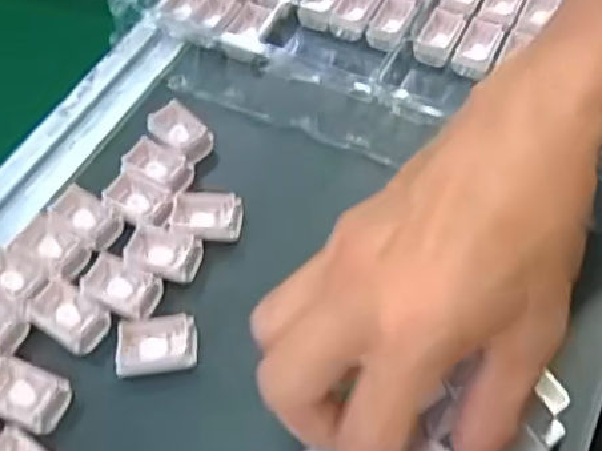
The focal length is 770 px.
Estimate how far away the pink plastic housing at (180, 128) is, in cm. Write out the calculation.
Endpoints: (157, 110), (206, 158)
Actual span ≈ 3.8 cm
Apparent span = sqrt((206 - 157)^2 + (158 - 110)^2) = 69 px
Distance from the camera = focal length * actual span / apparent span = 770 * 3.8 / 69 = 42.4 cm
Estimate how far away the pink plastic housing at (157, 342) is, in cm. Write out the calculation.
Endpoints: (116, 347), (199, 347)
Actual span ≈ 3.8 cm
Apparent span = 199 - 116 = 83 px
Distance from the camera = focal length * actual span / apparent span = 770 * 3.8 / 83 = 35.3 cm
